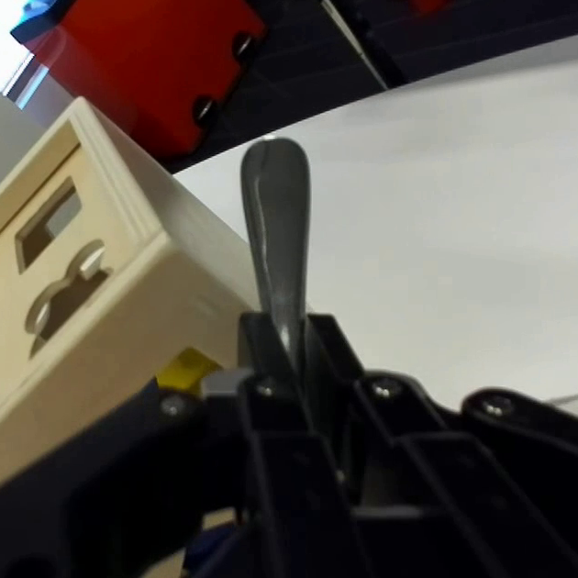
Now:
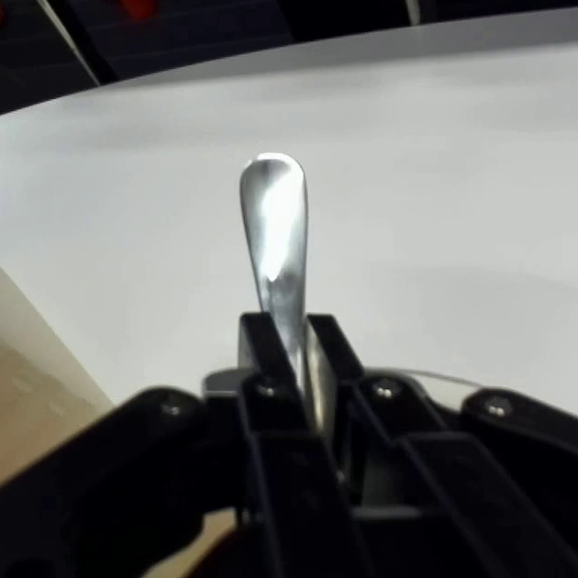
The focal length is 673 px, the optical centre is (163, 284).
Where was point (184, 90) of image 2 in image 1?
[491, 84]
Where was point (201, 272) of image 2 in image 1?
[519, 287]
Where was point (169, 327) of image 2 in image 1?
[480, 349]
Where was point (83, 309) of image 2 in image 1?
[376, 324]
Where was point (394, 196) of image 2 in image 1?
out of view
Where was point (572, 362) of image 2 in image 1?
out of view
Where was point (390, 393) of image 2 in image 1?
on the gripper
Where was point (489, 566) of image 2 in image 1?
on the gripper
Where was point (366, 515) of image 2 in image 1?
on the gripper
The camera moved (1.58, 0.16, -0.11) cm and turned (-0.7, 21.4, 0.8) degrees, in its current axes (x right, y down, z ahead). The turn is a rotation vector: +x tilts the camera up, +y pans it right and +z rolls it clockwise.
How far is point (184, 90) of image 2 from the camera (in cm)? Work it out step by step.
Same point in image 1: (491, 84)
Lens distortion: small
Without the rotation = (491, 84) rotated by (0.7, -21.4, -0.8) degrees = (215, 93)
Parallax in x = 215 - 184 = 31 px
Pixels from centre = 215 - 163 = 52 px
Depth = (focal length * move right - pixels from centre * move ahead) / parallax = (673 * 1.58 - 52 * (-0.11)) / 31 = (1063.34 - (-5.72)) / 31 = 1069.06 / 31 = 34.5 cm
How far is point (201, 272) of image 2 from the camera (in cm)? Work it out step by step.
Same point in image 1: (519, 287)
Lens distortion: small
Without the rotation = (519, 287) rotated by (0.7, -21.4, -0.8) degrees = (239, 276)
Parallax in x = 239 - 201 = 38 px
Pixels from centre = 239 - 163 = 76 px
Depth = (focal length * move right - pixels from centre * move ahead) / parallax = (673 * 1.58 - 76 * (-0.11)) / 38 = (1063.34 - (-8.36)) / 38 = 1071.7 / 38 = 28.2 cm
